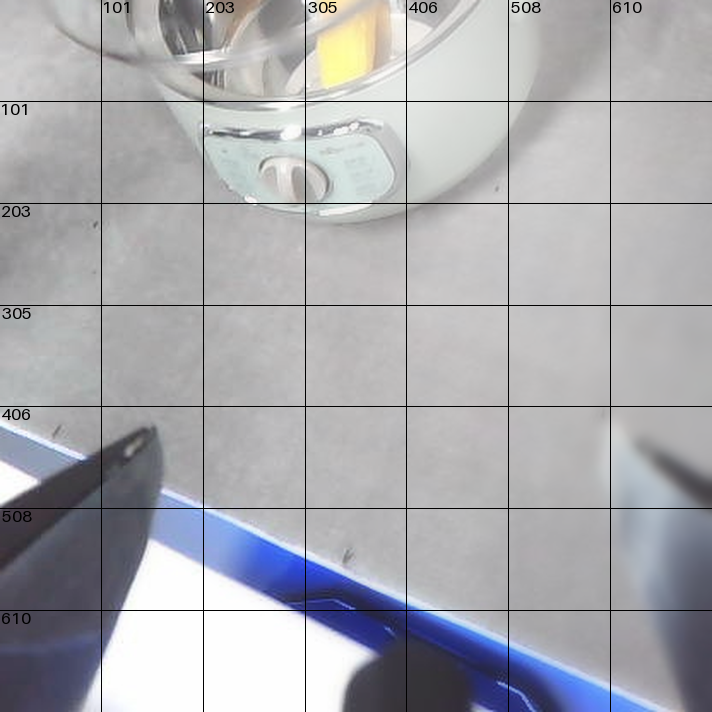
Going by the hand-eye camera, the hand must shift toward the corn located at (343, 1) up.
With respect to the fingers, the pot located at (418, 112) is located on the right.
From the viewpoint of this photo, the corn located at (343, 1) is 49 cm away.
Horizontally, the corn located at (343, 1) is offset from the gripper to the left.
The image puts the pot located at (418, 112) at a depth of 42 cm.
